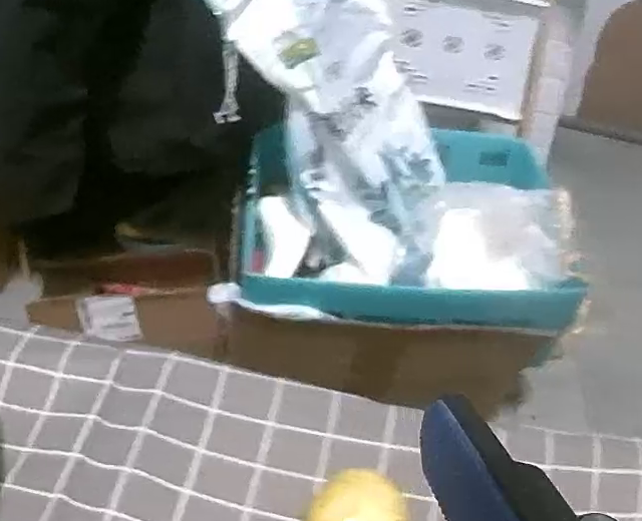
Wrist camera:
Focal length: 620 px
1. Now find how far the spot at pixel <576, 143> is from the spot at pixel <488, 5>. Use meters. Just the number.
1.026
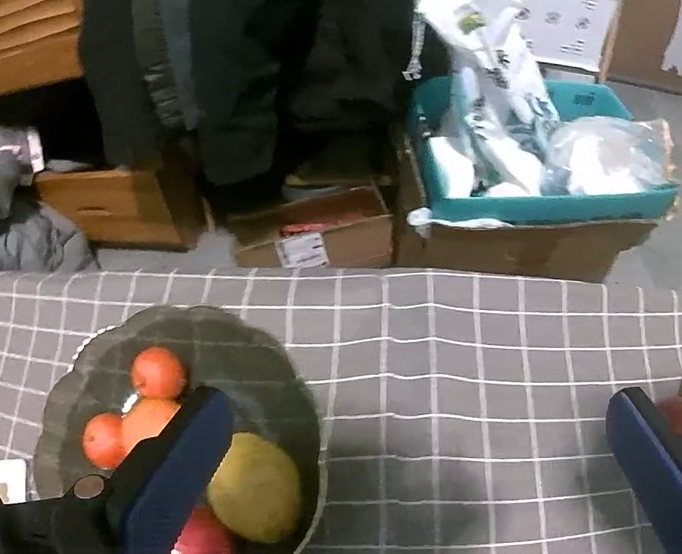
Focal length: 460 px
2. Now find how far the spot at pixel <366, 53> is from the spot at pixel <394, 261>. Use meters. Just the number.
0.378
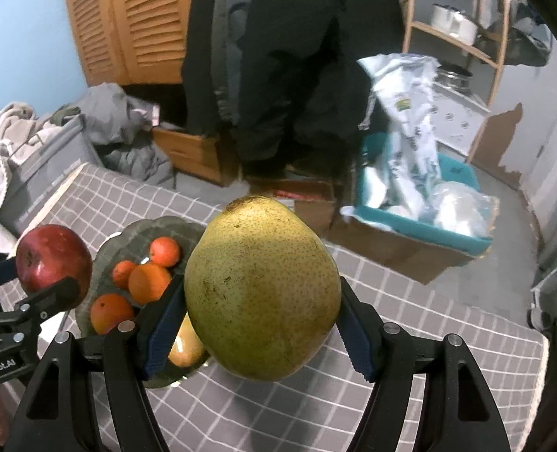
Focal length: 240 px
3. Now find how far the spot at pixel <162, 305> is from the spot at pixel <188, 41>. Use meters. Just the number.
0.608
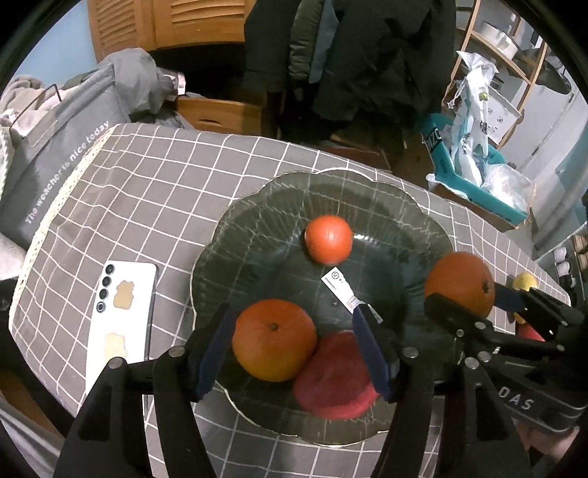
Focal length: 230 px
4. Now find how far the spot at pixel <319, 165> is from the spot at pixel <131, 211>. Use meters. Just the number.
0.244
